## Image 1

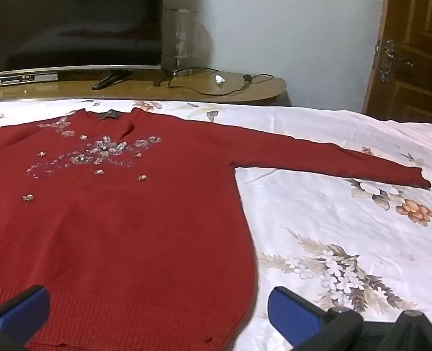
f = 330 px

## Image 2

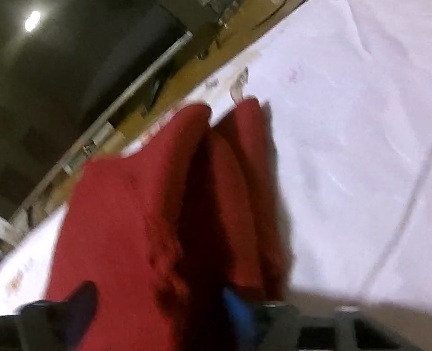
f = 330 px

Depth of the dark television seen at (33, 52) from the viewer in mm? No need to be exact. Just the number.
809
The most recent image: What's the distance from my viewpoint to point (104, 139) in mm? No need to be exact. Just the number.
1045
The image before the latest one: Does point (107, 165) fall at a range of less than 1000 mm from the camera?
Yes.
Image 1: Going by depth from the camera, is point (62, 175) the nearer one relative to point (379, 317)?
No.
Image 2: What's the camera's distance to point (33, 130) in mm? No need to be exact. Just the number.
1000
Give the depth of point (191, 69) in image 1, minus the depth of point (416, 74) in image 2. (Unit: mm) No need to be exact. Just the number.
1191
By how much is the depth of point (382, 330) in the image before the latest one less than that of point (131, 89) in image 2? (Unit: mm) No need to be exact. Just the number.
828
